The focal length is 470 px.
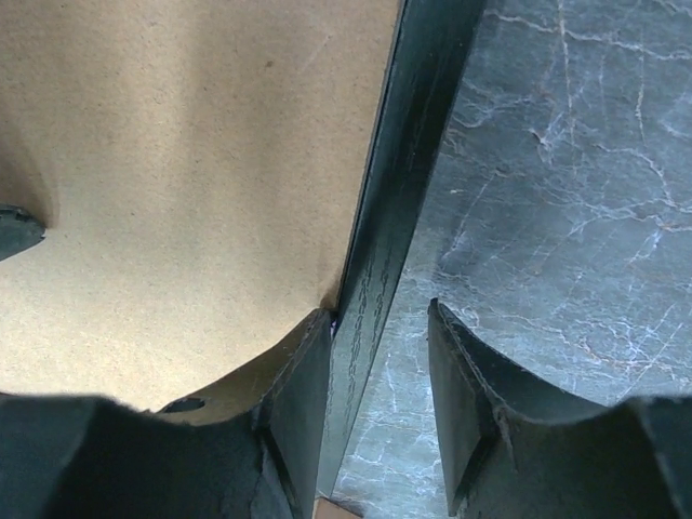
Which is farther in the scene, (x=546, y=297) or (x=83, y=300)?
(x=83, y=300)

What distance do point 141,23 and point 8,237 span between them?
78 mm

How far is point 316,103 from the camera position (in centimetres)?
11.4

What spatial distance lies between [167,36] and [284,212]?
51 mm

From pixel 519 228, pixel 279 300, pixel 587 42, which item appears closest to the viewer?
pixel 587 42

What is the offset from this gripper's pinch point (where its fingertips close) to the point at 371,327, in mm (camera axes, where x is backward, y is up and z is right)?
(-13, -6, -2)

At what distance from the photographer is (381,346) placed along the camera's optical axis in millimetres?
171

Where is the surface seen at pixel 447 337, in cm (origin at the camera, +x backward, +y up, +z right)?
(-10.8, -1.8, 2.4)

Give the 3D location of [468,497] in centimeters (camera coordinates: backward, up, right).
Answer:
(-7.9, -4.1, 2.1)

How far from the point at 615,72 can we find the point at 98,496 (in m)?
0.122

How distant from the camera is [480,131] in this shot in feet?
0.386

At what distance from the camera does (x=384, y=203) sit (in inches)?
5.12

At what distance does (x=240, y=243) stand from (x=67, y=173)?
0.053 m

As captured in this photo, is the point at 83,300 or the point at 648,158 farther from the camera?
the point at 83,300

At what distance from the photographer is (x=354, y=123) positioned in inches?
4.54

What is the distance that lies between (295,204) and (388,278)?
0.039m

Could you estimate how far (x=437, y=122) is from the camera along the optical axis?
0.117 meters

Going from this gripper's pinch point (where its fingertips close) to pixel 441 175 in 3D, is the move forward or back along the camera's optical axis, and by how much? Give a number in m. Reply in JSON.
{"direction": "back", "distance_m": 0.022}

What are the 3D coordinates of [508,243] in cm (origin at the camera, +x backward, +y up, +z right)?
(-13.6, 0.5, 4.9)

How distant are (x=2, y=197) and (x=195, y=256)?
6.0cm

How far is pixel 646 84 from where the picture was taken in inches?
4.07

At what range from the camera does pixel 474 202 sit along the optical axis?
5.11 inches

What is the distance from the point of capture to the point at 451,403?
9.4cm

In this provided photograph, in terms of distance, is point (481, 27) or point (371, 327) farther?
point (371, 327)

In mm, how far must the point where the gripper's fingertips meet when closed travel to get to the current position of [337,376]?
41

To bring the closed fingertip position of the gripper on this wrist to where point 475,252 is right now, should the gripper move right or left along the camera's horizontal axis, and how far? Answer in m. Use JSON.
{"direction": "right", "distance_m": 0.029}

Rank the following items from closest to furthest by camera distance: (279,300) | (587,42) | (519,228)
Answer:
(587,42) < (519,228) < (279,300)
